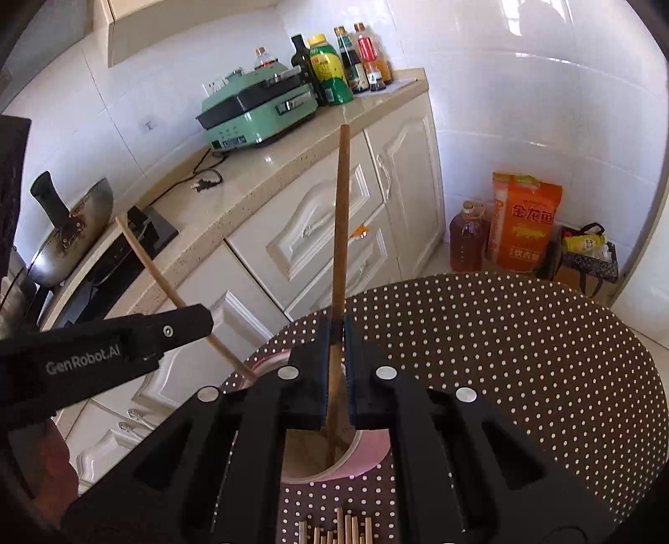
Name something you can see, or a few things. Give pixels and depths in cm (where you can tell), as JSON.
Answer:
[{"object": "wok", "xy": [71, 234]}, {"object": "cup", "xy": [372, 450], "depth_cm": 12.0}]

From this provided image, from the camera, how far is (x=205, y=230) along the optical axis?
34.7 cm

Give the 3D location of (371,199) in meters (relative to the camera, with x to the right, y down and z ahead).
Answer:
(0.090, -0.149, 0.636)

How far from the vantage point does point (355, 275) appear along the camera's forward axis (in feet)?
2.217

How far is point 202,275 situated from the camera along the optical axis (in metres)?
0.366

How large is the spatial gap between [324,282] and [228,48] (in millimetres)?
931

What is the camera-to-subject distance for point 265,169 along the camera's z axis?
17.20 inches

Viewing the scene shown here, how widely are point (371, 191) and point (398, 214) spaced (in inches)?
6.67

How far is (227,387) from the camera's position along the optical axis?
24.9 centimetres

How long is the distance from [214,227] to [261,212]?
0.089m

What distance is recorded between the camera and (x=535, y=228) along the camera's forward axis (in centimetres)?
70.6

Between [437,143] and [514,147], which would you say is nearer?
[514,147]

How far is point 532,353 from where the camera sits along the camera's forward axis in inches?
6.69

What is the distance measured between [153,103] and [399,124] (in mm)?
793

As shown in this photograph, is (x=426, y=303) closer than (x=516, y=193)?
Yes

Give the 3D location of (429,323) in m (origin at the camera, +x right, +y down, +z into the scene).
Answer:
(0.090, 0.062, 0.234)

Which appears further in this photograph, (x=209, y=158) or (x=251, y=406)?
(x=209, y=158)

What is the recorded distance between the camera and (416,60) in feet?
2.074
